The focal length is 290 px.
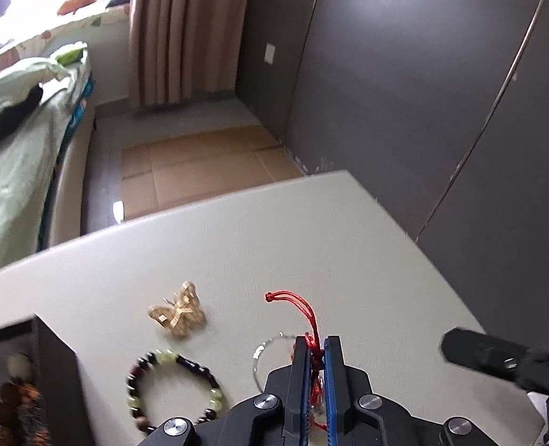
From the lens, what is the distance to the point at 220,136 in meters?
1.282

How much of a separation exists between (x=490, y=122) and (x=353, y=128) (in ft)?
1.418

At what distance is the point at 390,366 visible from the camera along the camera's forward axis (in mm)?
179

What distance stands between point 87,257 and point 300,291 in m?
0.194

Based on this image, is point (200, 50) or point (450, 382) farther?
point (200, 50)

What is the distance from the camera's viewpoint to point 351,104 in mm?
799

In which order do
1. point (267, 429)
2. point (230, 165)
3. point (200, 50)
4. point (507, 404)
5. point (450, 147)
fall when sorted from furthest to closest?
1. point (200, 50)
2. point (230, 165)
3. point (450, 147)
4. point (507, 404)
5. point (267, 429)

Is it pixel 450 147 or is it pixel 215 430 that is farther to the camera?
pixel 450 147

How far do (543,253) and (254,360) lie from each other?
1.781ft

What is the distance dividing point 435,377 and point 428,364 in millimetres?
12

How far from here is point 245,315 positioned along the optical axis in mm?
203

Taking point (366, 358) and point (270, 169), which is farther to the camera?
point (270, 169)

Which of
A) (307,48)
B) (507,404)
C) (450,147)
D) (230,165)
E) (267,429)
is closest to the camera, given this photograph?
(267,429)

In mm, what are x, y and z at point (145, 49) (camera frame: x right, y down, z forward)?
(-656, -875, 1146)

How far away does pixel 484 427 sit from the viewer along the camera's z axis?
0.443 ft

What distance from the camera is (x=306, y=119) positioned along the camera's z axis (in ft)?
3.399

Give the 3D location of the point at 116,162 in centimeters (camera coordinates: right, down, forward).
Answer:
(-67.5, -27.6, 109.1)

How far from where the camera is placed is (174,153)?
115.5 cm

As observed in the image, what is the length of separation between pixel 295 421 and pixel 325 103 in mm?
975

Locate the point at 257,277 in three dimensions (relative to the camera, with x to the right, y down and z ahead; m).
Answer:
(-0.014, 0.043, 0.228)

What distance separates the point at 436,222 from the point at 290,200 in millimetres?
480

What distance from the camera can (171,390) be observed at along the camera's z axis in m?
0.158

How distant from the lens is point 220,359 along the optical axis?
178 millimetres
